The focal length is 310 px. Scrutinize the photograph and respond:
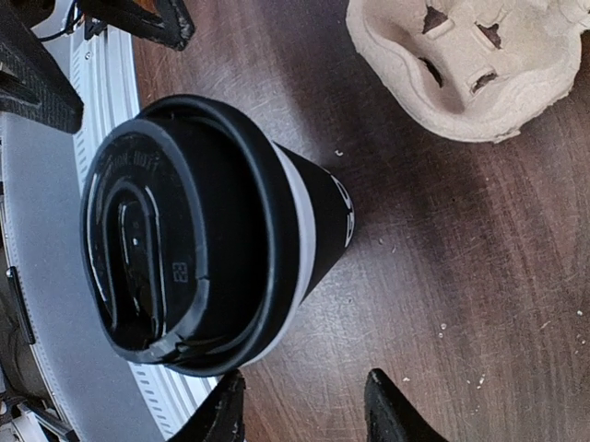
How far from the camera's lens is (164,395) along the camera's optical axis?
0.877 feet

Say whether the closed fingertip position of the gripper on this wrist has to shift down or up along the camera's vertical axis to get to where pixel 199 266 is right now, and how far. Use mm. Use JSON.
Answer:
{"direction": "up", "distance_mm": 44}

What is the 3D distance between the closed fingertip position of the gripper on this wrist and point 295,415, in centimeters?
15.4

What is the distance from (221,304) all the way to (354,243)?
0.127 meters

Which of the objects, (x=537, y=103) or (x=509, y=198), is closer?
(x=537, y=103)

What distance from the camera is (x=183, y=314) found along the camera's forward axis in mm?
66

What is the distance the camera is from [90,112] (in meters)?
0.281

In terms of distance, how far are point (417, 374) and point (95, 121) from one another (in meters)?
0.374

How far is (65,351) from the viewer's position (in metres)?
0.363

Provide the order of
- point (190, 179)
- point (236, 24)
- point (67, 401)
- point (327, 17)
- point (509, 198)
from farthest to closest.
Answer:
point (67, 401), point (236, 24), point (327, 17), point (509, 198), point (190, 179)

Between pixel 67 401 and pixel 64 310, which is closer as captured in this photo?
pixel 64 310

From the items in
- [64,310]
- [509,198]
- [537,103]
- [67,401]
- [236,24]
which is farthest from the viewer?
[67,401]

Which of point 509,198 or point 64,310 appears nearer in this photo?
point 509,198

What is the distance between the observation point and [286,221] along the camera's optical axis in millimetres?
71

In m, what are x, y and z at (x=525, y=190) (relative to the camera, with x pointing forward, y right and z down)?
(0.142, 0.125, -0.016)

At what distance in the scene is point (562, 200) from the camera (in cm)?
13.3

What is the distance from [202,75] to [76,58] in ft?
0.816

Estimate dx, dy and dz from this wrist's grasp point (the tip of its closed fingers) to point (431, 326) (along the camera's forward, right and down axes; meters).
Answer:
(0.076, 0.077, 0.010)

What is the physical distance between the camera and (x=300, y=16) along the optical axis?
18.4cm

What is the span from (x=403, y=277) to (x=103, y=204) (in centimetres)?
15.6

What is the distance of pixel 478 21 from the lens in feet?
0.454

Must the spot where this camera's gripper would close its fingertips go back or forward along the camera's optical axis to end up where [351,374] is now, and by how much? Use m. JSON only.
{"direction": "forward", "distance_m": 0.098}

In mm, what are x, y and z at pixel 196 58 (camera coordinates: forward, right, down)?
(221, -83, -129)

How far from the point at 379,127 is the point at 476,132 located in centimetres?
6.7

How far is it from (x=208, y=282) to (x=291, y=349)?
0.164 m

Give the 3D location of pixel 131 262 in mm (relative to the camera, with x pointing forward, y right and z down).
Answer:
(81, -48, 13)

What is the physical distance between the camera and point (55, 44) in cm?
32.8
